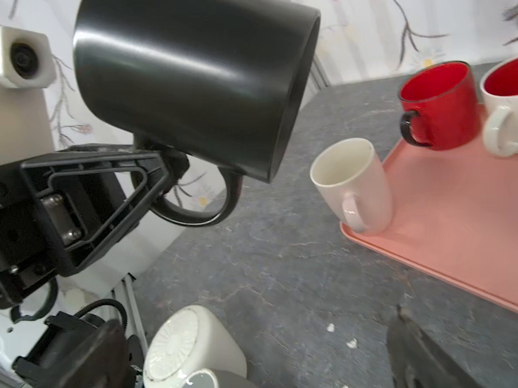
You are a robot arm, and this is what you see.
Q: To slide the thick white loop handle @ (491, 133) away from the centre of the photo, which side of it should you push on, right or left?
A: Left
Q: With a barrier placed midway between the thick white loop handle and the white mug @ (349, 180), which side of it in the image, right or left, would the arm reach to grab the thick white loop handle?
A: Right
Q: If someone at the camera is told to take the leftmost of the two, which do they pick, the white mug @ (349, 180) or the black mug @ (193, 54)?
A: The black mug
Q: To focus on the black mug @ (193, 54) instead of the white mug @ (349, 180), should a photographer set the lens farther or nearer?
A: Nearer
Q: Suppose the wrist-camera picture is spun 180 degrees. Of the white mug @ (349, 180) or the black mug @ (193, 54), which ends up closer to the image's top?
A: The white mug
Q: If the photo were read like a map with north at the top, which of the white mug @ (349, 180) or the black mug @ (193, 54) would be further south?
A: The white mug
